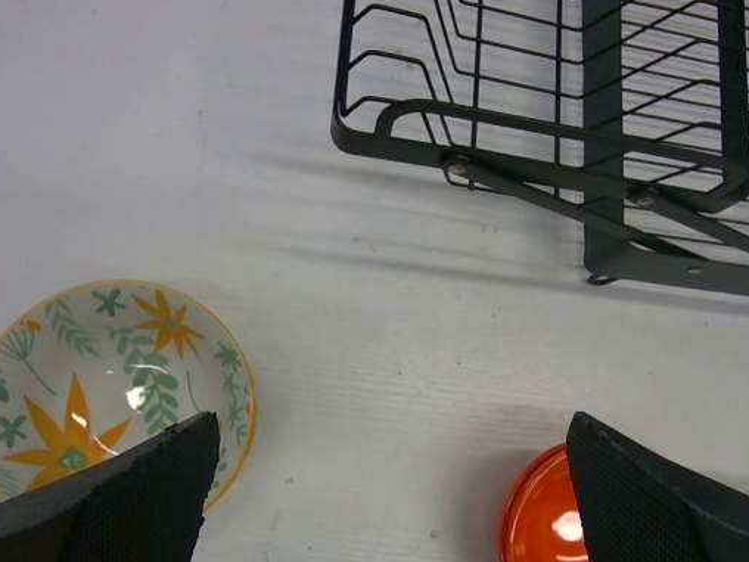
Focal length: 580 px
Question: Quick one: lateral offset from the jaws to the orange bowl seen at 544,561?
Answer: Probably 8.0 centimetres right.

Question: lateral delta fingertips to the floral bowl seen at 115,359
Answer: Looks like 15.0 centimetres left.

Question: How far ahead of the fingertips, along the approach axis, is the orange bowl seen at 544,561?
Answer: Approximately 4.8 centimetres.

Question: how far is the floral bowl seen at 115,359 in front of gripper along the direction its pointing
Answer: About 12.0 centimetres along the axis.

